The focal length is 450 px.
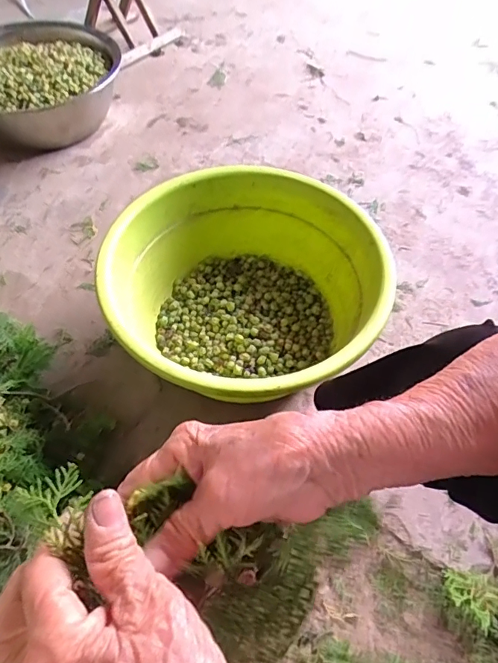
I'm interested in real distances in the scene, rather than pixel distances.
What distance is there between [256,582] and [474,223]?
0.999 metres

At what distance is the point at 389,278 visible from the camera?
0.661 metres

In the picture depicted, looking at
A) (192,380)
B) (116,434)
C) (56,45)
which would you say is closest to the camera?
(192,380)

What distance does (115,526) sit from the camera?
208 mm

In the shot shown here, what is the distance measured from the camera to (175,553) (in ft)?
0.727

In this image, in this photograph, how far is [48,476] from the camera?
0.643m

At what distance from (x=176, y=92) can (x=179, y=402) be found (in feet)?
3.104

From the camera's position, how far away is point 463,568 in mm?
636

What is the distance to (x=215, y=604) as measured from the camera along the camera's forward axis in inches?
9.34

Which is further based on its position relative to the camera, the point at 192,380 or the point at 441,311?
the point at 441,311

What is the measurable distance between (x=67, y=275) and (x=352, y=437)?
2.725ft

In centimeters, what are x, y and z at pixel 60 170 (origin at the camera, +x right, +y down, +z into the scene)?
(-46.0, -39.2, 109.6)

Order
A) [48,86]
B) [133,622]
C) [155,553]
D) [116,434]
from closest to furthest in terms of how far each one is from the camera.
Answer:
[133,622] < [155,553] < [116,434] < [48,86]

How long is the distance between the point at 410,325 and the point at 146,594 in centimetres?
77.6

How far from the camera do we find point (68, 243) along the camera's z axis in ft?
3.176

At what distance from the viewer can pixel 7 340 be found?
76.9 cm

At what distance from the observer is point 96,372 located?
806 millimetres

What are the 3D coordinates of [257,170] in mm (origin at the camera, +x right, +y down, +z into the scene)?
(15, -288, 805)

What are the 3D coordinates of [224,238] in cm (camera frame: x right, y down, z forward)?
(-4.9, -18.7, 89.9)

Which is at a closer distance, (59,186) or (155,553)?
(155,553)

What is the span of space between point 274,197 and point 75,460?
0.561m

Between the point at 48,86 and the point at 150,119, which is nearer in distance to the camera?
the point at 48,86

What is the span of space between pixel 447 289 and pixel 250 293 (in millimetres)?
411
